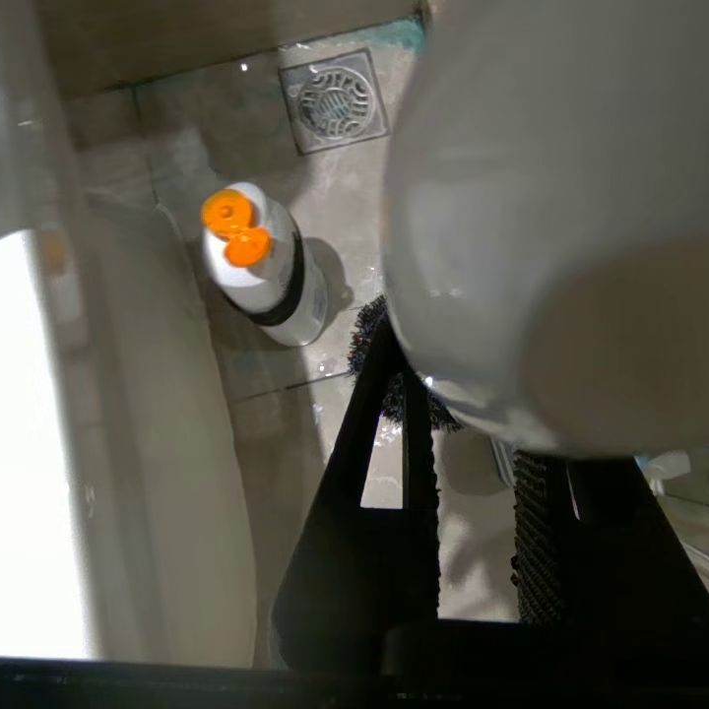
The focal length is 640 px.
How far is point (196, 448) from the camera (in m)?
0.53
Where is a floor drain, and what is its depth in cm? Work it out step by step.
Position in the image: (336, 99)
Edge pixels: (290, 113), (379, 90)
Apparent size = sqrt((379 - 290)**2 + (113 - 90)**2) = 92 px
Real size ~ 9.7 cm
Depth = focal length * real size / apparent size = 640 * 9.7 / 92 = 67.5 cm
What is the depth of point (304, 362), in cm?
63.7
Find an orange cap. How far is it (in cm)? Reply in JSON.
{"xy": [248, 247], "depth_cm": 37.5}
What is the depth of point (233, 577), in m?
0.55
